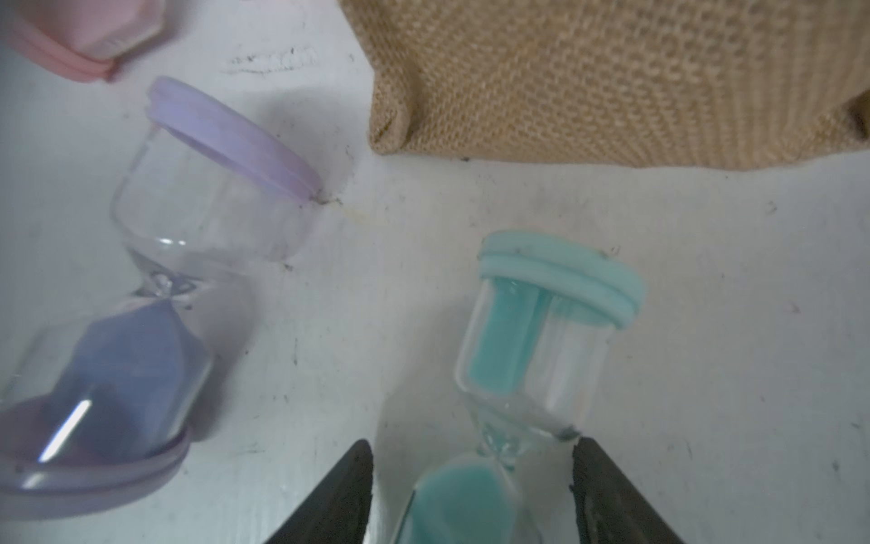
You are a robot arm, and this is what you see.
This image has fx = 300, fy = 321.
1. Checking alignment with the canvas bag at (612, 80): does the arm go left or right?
right
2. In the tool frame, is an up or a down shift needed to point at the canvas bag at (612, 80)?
Up
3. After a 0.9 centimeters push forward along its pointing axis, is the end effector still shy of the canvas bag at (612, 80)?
Yes
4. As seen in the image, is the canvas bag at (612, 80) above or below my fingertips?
Above
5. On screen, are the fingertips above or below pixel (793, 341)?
Below
